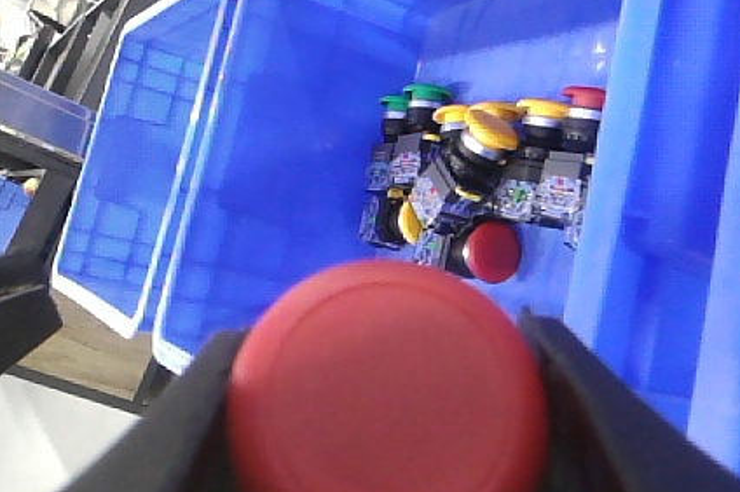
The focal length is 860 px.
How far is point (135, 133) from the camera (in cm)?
102.7
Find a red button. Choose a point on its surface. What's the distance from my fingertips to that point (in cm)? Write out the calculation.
Where the fingertips would meet: at (391, 390), depth: about 11.7 cm
Red button: at (388, 400), depth: about 9.8 cm
Ahead = object depth - fingertip depth = 9.8 - 11.7 = -1.9 cm
Right of the fingertips: about -0.1 cm
Down from the fingertips: about -0.4 cm
Total distance = sqrt(ahead^2 + right^2 + down^2) = sqrt((-1.9)^2 + (-0.1)^2 + (-0.4)^2) = 1.9 cm
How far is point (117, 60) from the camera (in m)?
1.02
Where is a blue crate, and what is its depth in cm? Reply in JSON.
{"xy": [114, 257], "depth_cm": 101.0}
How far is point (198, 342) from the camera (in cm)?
61.1
